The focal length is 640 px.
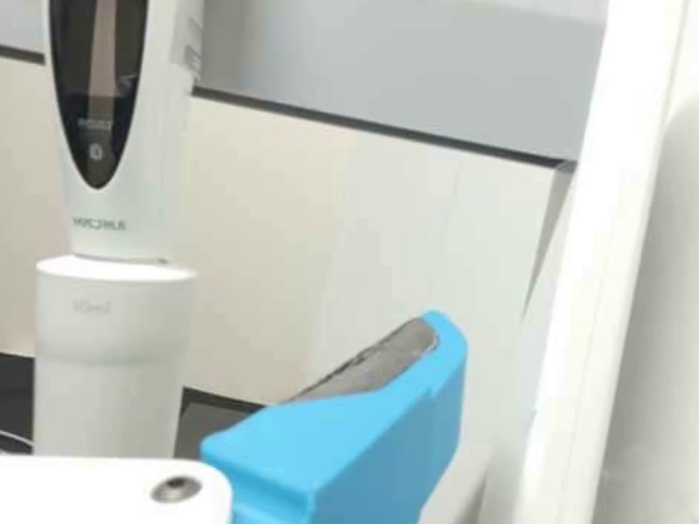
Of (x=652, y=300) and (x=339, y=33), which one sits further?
(x=652, y=300)

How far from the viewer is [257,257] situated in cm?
94.2

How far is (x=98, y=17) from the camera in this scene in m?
0.147

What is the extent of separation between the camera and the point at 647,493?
0.209 meters

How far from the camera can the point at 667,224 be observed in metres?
0.209

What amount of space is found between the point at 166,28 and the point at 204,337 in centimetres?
85.9

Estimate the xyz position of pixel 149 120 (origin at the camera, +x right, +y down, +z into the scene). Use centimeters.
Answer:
(-4.5, -3.2, 15.1)

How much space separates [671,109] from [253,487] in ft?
0.643

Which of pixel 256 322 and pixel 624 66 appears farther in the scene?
pixel 256 322

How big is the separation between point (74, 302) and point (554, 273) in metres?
0.121

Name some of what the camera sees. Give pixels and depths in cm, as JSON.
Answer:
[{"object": "rack", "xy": [408, 37], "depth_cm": 17.6}, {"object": "pipette", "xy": [128, 180], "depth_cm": 15.2}]

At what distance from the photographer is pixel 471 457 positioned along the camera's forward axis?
0.940ft

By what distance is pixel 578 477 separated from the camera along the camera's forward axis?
169mm

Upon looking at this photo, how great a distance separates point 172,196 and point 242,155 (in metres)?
0.782

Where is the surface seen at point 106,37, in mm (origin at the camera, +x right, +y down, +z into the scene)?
(-54, -50, 147)

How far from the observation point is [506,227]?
0.274 metres

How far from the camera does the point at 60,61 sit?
0.147m
